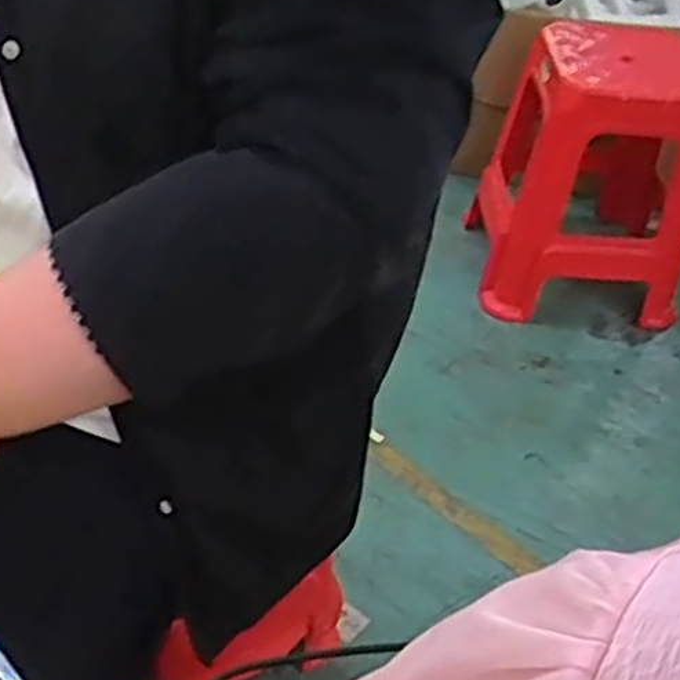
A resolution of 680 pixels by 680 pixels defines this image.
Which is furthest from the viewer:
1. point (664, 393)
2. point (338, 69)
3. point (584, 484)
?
point (664, 393)

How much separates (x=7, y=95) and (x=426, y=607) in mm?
971

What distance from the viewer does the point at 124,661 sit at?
77.8 centimetres

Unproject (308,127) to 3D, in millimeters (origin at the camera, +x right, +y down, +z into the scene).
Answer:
(-18, -118, 551)

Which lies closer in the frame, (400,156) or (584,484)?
(400,156)

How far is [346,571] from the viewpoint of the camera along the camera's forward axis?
4.551ft

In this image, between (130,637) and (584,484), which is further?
(584,484)

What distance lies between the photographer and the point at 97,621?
0.766 meters

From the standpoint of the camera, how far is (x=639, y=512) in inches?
59.53

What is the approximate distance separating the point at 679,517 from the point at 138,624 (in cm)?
100.2

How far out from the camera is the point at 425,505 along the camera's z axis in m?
1.506

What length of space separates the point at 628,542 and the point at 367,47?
1130mm

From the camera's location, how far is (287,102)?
0.554 m

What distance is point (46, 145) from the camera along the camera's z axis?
0.674m

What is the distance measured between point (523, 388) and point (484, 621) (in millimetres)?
1469

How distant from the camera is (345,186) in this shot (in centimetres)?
53.8

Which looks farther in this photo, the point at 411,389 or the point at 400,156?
the point at 411,389

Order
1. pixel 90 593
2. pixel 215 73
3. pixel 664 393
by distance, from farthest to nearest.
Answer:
1. pixel 664 393
2. pixel 90 593
3. pixel 215 73

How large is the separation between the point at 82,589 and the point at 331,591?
53.8 centimetres

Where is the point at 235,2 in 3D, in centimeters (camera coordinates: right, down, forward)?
(-6.0, -19.3, 56.6)

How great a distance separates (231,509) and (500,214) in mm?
1151

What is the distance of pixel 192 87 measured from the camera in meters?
0.620

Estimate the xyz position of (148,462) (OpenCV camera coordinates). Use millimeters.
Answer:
(-148, 95, 742)
